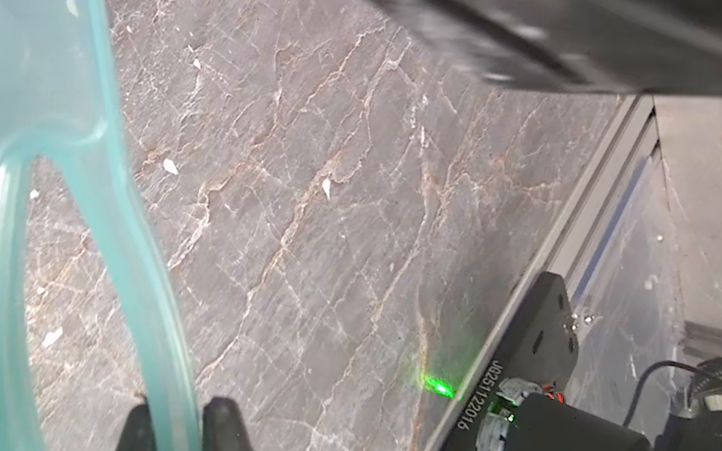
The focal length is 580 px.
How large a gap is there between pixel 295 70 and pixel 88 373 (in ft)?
0.40

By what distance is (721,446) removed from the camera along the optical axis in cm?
30.8

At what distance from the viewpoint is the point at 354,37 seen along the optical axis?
0.24 m

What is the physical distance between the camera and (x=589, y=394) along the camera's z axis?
0.49 m

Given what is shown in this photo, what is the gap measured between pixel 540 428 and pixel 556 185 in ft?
0.48

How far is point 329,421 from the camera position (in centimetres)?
26.3

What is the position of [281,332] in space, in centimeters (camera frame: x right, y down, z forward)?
(-3.2, 3.7, 23.1)

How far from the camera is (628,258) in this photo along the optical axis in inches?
20.72

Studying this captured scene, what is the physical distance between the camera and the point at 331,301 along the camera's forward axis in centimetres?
25.3

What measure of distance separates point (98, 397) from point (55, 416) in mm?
14

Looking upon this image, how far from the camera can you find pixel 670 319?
0.62 m

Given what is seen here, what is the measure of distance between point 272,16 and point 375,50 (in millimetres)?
63

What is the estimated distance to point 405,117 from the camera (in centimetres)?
27.8

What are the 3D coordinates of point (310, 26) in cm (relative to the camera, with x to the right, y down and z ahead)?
(-1.9, -7.1, 21.8)

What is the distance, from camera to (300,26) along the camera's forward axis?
0.21 m

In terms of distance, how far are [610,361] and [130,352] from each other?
1.369ft

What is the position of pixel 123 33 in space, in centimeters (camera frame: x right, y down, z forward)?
(-6.8, -5.2, 15.3)
